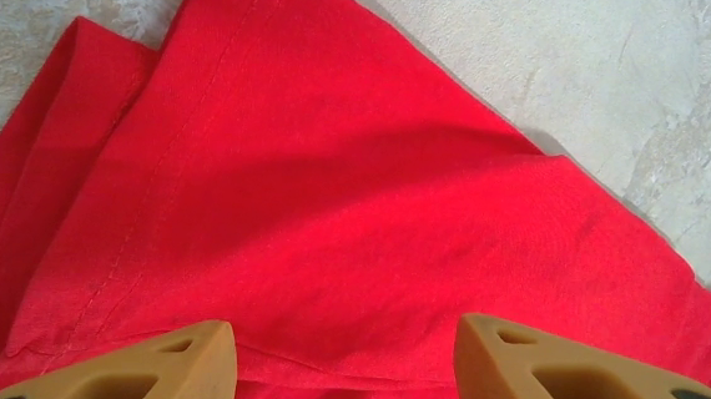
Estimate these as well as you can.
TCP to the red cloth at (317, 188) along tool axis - 6.9 centimeters
